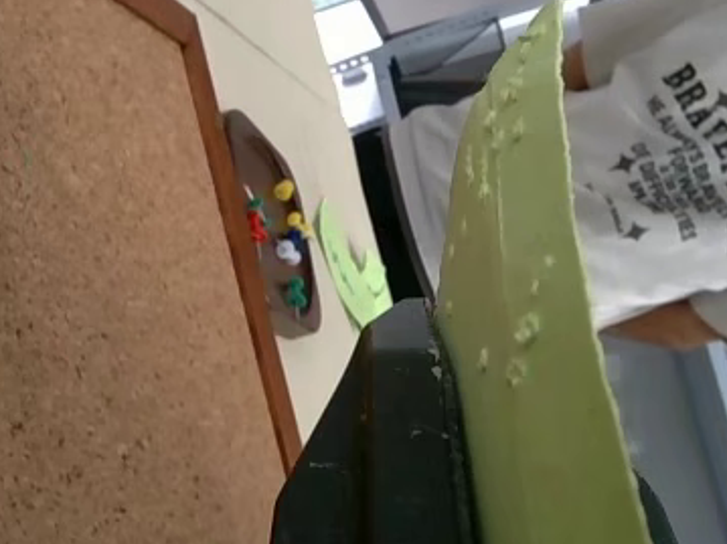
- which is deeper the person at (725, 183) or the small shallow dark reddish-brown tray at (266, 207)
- My answer is the person.
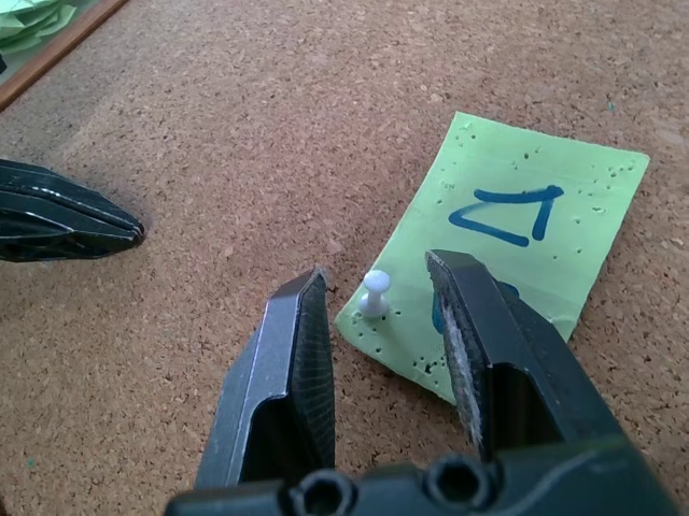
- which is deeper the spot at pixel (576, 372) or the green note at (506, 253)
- My answer is the green note at (506, 253).
